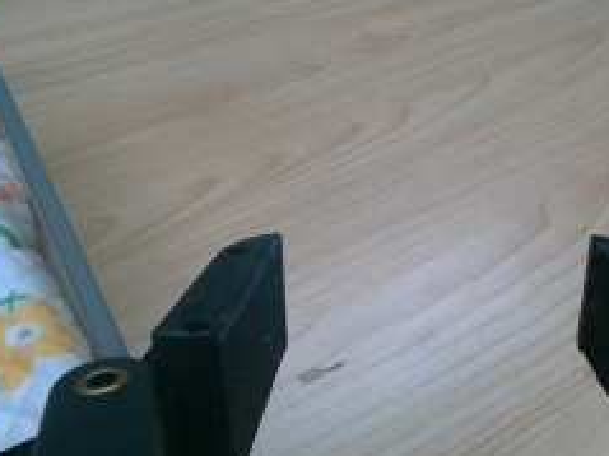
Give me the depth of the bin wall at 34,199. A rough figure will do. Tell me briefly.
Answer:
Roughly 15 centimetres.
Judge whether the surface at 49,75 lies more than 60 centimetres away from the camera. Reply YES or NO.
Answer:
NO
Order the surface at 329,220 and the surface at 396,110 by distance to the camera: which is closest? Tell me briefly.
Answer:
That's the surface at 329,220.
Does the camera see the surface at 554,408 at a greater distance than the surface at 59,154? Reply YES or NO.
Answer:
NO
